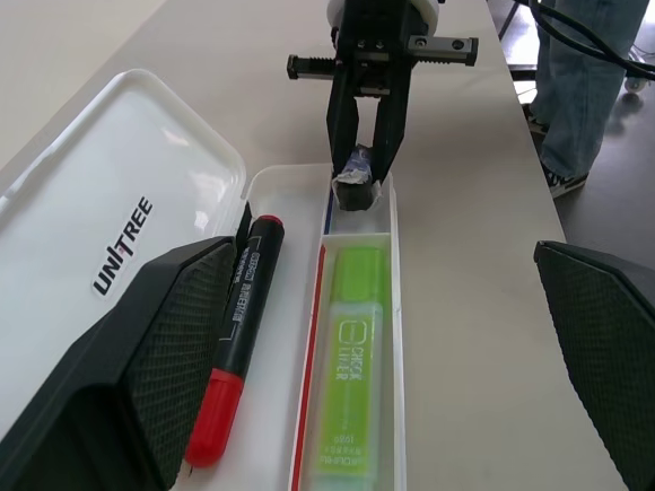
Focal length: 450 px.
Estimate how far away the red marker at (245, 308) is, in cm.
23.6
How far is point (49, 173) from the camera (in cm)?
18.1
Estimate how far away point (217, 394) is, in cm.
20.0
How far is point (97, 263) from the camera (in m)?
0.190
